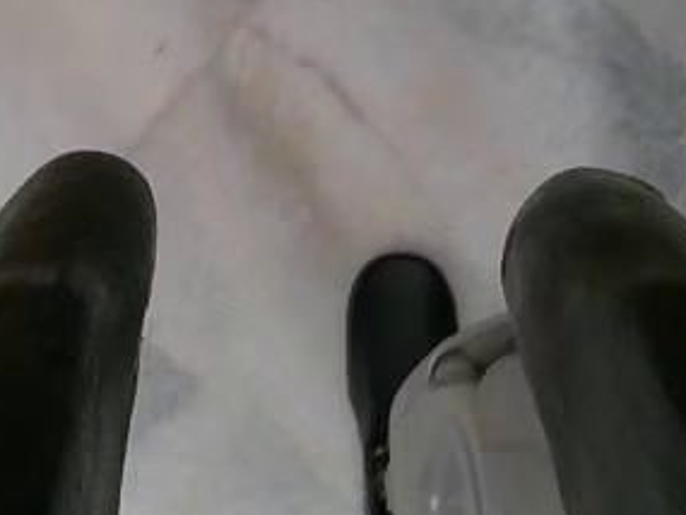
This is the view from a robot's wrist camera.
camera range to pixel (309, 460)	65 cm
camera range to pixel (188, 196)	64 cm
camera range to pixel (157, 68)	63 cm
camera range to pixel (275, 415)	65 cm
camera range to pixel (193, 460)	65 cm
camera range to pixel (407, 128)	64 cm
